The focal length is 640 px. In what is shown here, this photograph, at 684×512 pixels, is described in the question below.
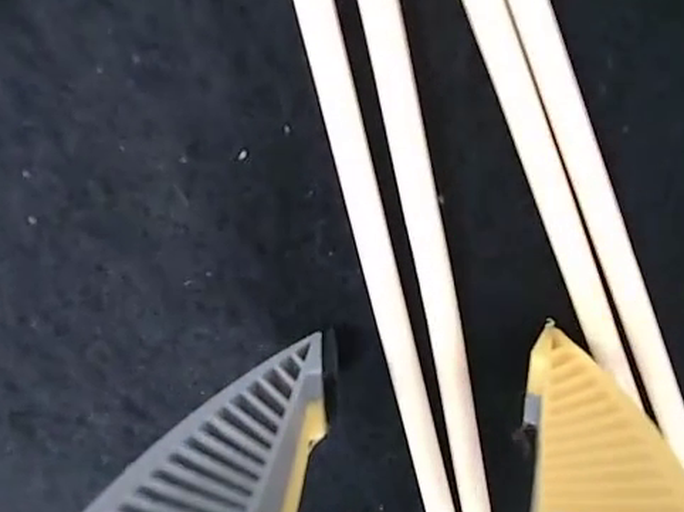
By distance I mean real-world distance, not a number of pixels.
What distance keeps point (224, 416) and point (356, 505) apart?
47 millimetres

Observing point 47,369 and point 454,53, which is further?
point 47,369

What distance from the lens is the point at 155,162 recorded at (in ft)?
0.36

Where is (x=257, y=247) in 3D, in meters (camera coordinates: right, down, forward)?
(-0.015, -0.002, 0.114)

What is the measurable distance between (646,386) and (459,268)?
0.136 ft

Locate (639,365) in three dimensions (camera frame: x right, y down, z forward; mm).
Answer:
(54, 20, 116)

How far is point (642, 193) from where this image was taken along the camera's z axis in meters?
0.11

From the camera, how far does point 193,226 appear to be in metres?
0.11

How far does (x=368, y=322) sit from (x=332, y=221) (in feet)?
0.07

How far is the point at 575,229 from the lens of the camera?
0.355 feet

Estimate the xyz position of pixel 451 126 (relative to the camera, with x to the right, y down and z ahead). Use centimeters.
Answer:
(1.8, -2.1, 10.5)

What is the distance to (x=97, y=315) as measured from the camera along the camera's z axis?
0.12 meters

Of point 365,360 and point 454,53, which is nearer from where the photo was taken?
point 454,53

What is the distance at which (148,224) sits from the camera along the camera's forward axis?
0.372 feet

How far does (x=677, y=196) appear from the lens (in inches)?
4.22

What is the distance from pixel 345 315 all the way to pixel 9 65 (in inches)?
2.70

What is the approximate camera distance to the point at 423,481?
127 millimetres

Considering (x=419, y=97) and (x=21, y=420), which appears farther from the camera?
(x=21, y=420)

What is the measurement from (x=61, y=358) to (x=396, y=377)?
0.06 m

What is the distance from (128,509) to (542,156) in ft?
0.26

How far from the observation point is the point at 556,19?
9.8cm
